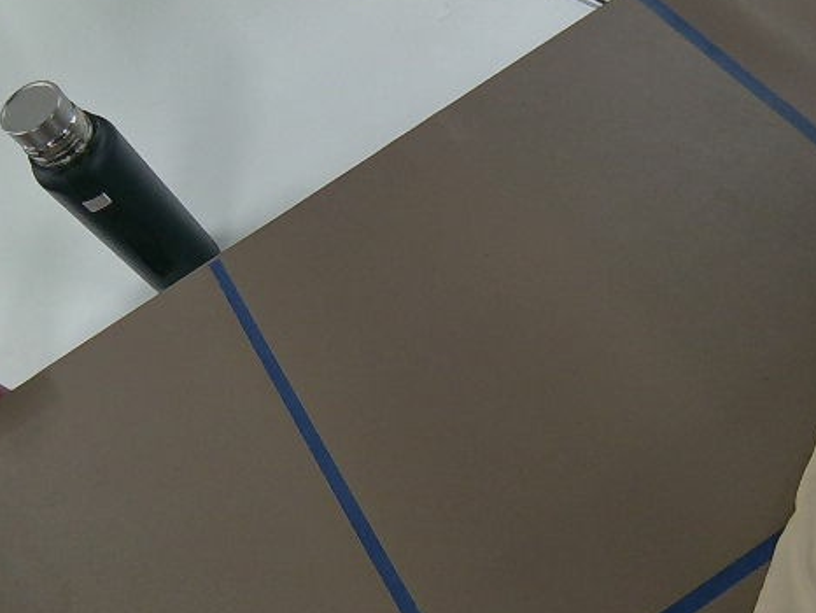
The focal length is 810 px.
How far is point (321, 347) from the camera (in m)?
0.579
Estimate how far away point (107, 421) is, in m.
0.595
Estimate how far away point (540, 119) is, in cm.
61.8
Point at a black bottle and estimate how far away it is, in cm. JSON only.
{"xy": [84, 160], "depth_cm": 60.2}
